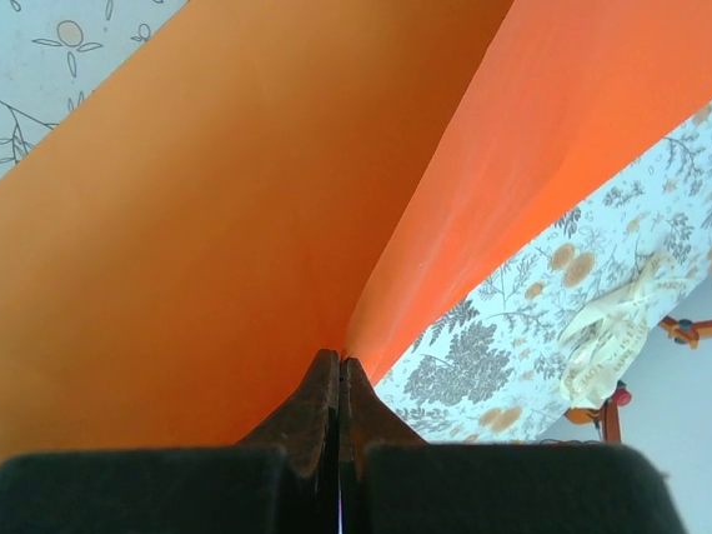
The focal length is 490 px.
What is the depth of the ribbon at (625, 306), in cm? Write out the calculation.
Physical span ≈ 21.6 cm
Endpoints: (563, 397), (662, 253)
Span in the image = √((662 − 563)² + (397 − 253)²) = 175 px
Distance = focal length × physical span / span in the image = 490 × 21.6 / 175 = 60.5 cm
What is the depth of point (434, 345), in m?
0.436
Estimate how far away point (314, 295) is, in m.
0.301
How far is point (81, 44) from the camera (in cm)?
19.7
